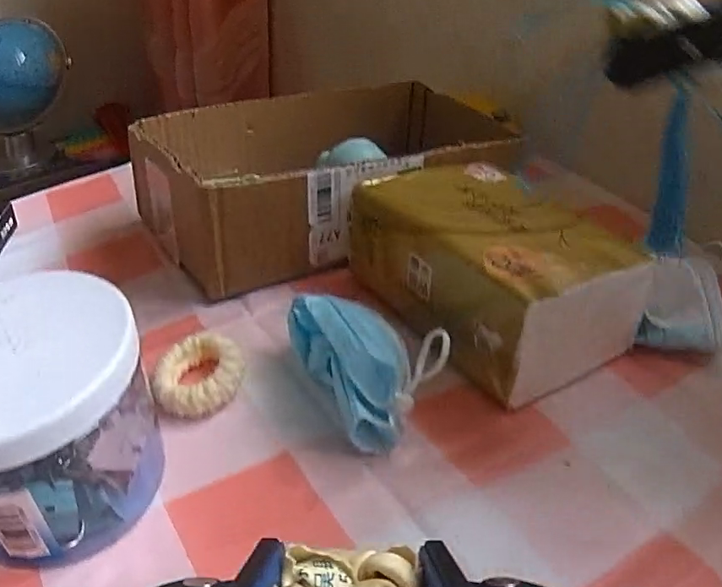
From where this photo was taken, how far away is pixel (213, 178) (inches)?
17.2 in

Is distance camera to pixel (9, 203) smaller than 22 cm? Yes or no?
No

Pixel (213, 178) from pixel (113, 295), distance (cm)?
22.8 cm

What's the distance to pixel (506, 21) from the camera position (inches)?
22.0 in

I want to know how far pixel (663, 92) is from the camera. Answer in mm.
442 mm

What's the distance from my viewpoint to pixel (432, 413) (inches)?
10.8 in

